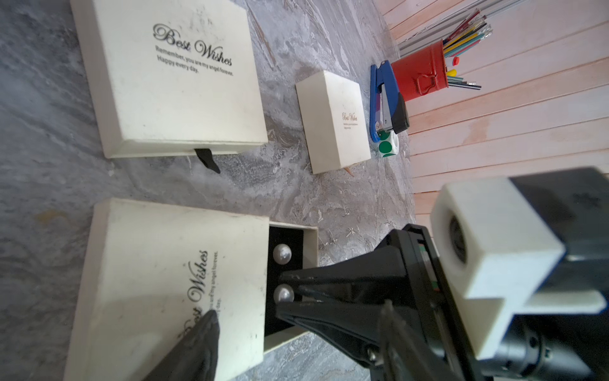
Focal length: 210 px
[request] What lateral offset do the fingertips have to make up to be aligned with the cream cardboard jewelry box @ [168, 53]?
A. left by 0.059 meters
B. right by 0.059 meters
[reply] A.
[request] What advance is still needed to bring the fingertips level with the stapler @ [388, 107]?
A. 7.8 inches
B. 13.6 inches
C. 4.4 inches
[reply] B.
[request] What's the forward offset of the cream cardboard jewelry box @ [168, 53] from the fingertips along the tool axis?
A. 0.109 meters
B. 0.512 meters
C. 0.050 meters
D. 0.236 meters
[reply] C.
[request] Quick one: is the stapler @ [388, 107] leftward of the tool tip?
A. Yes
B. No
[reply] B.
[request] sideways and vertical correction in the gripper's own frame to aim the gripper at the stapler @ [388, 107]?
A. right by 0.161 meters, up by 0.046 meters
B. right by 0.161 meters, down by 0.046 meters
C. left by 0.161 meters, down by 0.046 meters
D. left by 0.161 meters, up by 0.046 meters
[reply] A.
